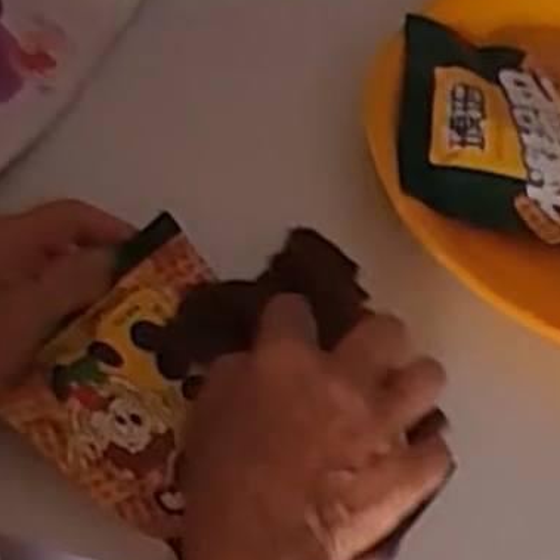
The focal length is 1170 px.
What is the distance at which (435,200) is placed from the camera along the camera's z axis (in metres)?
0.564

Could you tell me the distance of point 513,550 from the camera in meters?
0.533

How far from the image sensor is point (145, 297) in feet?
1.639

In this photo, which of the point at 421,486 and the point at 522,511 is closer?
the point at 421,486

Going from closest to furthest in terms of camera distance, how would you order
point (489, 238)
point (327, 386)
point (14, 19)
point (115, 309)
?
point (327, 386) → point (115, 309) → point (489, 238) → point (14, 19)

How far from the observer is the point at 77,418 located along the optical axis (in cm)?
46.3

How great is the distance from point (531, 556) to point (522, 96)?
0.731ft

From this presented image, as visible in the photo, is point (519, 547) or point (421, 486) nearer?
point (421, 486)

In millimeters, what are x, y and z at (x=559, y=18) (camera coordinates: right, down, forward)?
(148, -139, 639)

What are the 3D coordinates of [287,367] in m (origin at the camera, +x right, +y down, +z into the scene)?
(0.003, 0.032, 0.434)

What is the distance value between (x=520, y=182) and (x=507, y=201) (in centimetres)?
1.1

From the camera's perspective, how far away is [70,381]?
1.542 ft

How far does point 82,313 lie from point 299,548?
14.7 centimetres

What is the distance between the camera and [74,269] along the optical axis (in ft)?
1.611

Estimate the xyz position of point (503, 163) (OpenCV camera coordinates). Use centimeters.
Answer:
(10.5, -5.5, 56.4)

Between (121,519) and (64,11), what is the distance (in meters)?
0.304

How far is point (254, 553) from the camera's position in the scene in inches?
15.53

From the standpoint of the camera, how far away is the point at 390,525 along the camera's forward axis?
44.3 cm

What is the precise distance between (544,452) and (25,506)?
244mm

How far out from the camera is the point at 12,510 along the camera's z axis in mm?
455

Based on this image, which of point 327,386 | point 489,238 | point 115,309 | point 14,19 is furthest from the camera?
point 14,19

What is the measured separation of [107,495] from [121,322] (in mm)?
75

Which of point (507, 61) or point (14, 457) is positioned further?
point (507, 61)
